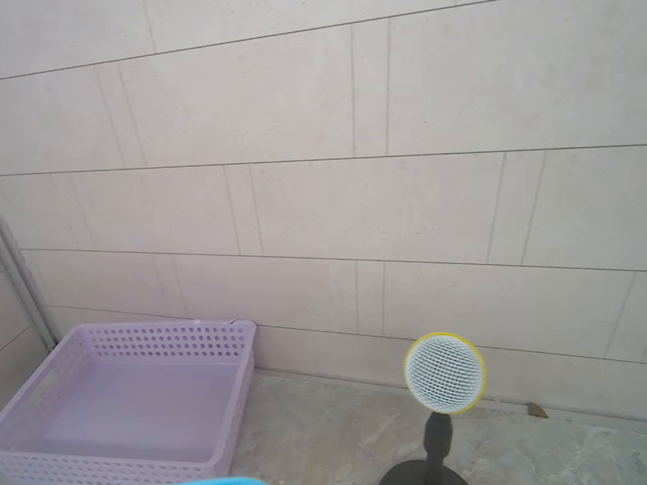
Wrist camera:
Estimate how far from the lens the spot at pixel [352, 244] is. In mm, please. 542 millimeters.
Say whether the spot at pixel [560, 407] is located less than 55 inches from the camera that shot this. Yep.
